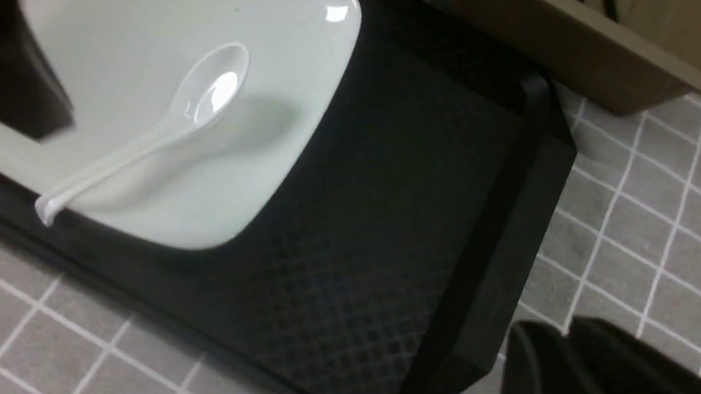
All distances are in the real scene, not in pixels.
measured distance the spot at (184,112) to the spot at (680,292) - 364 millimetres
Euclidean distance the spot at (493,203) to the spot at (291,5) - 203 millimetres
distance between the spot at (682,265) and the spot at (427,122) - 209 millimetres
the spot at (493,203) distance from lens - 427 millimetres
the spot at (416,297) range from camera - 397 millimetres
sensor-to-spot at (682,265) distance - 450 millimetres
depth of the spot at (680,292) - 442 millimetres
